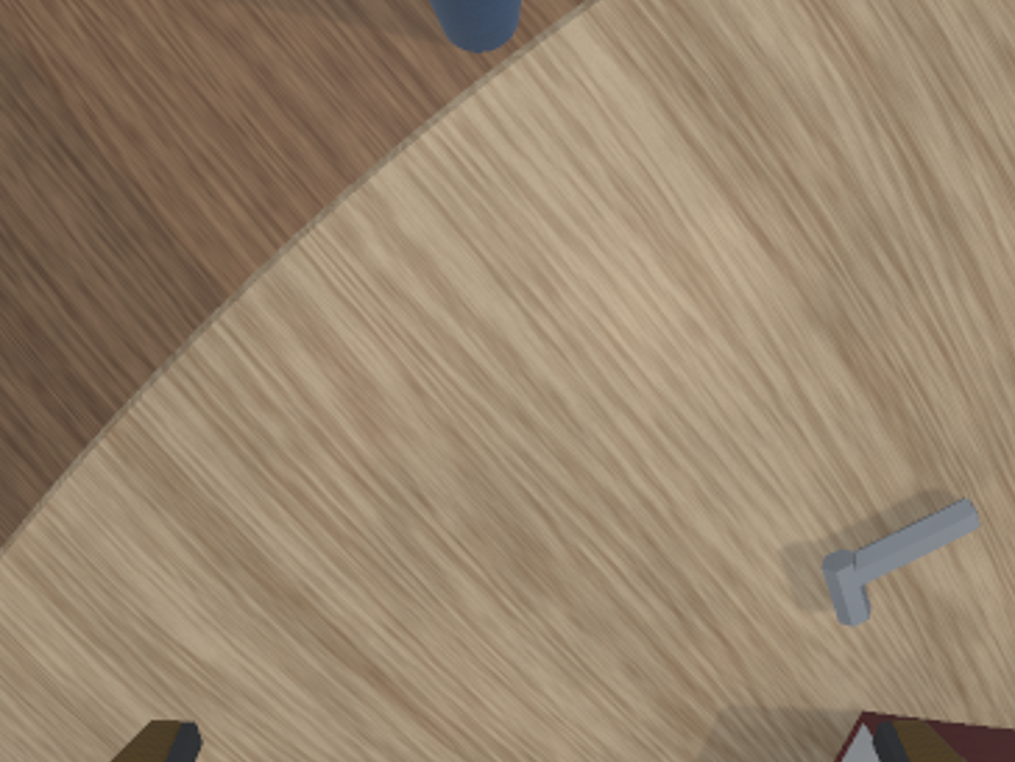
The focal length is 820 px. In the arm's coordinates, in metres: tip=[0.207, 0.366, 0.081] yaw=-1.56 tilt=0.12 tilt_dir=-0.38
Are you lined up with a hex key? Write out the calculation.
Hex key: at (890, 554)
Spot straight below the gripper: (520, 498)
Gap right in the image ≈ 0.093 m
Gap up in the image ≈ -0.014 m
Image right, in the arm's axes = (cos(yaw), sin(yaw)) = (cos(-1.56), sin(-1.56)) = (0.011, -1.000)
Image up, in the arm's axes = (-sin(yaw), cos(yaw)) = (1.000, 0.011)
Move = gap right * image right + gap up * image up = 0.093 * (0.011, -1.000) + (-0.014) * (1.000, 0.011) = (-0.013, -0.093) m
New position = tip + move = (0.207, 0.366) + (-0.013, -0.093) = (0.194, 0.273) m
Distance to move = sqrt((-0.013)^2 + (-0.093)^2) = 0.094 m
Lined up (within 0.02 m)? 0.094 >= 0.02, so no
